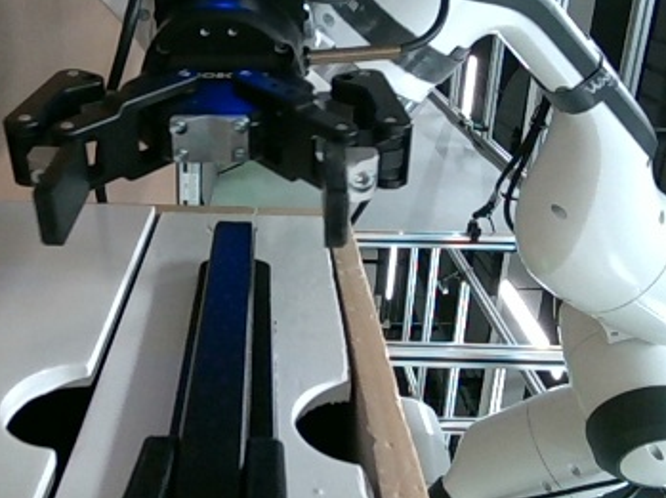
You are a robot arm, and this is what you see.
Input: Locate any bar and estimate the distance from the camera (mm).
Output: [224, 310], 208mm
